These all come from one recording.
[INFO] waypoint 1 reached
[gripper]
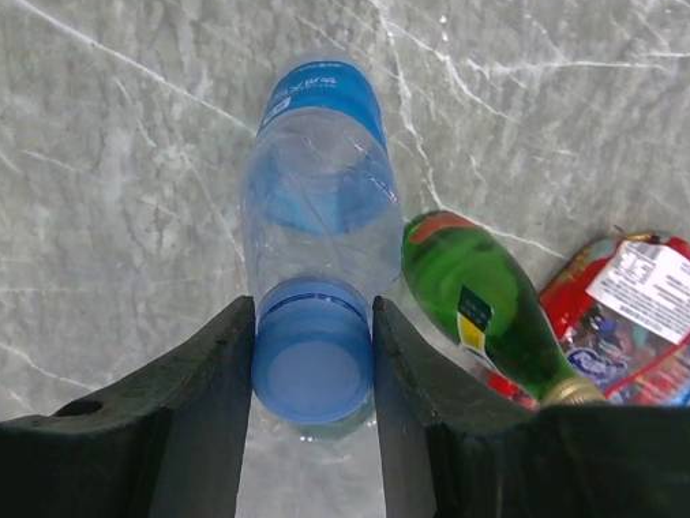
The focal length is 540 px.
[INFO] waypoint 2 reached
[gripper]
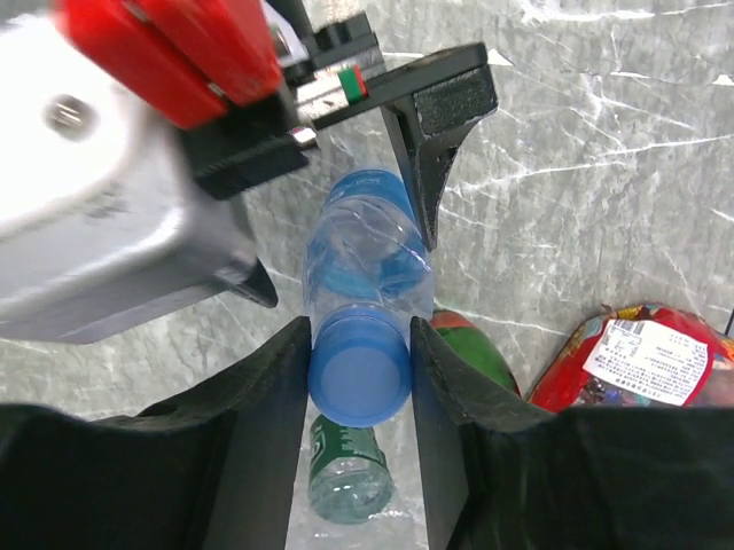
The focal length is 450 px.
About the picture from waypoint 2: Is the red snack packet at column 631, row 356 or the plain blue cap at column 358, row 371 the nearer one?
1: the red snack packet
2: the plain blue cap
2: the plain blue cap
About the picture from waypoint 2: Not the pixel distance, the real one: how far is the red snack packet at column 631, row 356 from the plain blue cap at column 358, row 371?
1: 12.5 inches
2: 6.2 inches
1: 12.5 inches
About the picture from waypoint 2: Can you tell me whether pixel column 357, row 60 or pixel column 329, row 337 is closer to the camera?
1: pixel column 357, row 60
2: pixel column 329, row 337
1: pixel column 357, row 60
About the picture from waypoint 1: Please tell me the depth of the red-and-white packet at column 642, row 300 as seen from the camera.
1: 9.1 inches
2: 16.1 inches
2: 16.1 inches
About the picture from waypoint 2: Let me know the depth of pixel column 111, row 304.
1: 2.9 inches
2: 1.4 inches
1: 2.9 inches
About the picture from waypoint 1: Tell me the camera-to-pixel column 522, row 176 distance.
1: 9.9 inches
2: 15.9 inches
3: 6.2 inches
2: 15.9 inches
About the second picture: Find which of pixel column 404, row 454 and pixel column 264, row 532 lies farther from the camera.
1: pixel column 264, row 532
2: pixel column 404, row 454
2: pixel column 404, row 454
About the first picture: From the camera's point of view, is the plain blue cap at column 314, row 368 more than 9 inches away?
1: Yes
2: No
2: No
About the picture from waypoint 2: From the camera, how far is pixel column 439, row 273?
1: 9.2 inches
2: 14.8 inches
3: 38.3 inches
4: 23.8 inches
2: 14.8 inches
